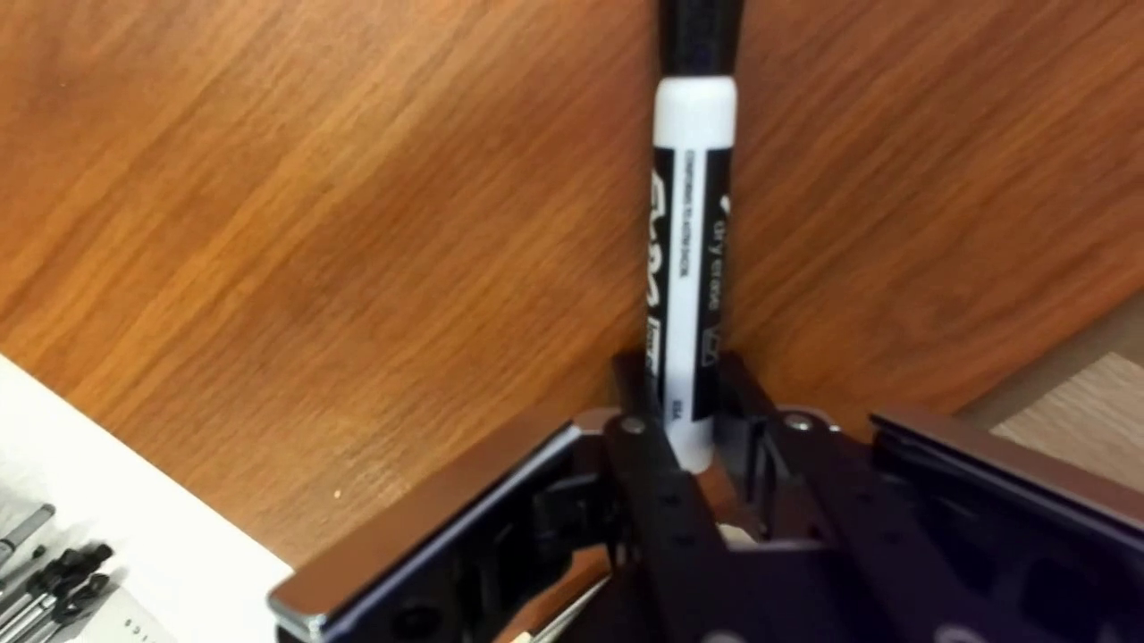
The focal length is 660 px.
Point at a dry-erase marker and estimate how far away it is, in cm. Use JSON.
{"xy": [697, 96], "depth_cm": 12.8}
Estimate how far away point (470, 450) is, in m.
0.117
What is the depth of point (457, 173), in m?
0.150
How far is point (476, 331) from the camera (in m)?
0.165
